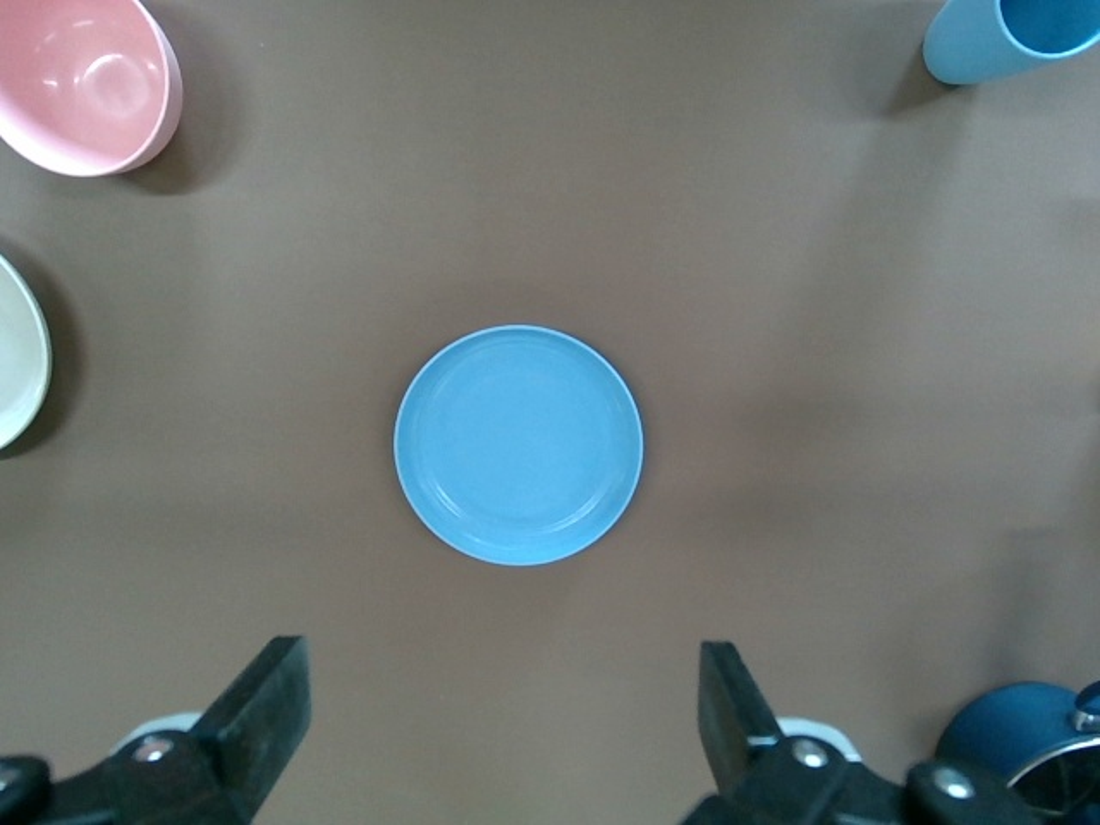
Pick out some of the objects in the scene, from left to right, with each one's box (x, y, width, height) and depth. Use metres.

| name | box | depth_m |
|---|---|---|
| pink bowl | [0, 0, 182, 177] | 0.492 |
| white plate | [0, 256, 52, 193] | 0.528 |
| blue plate | [395, 325, 248, 240] | 0.549 |
| dark blue mug | [935, 682, 165, 143] | 0.533 |

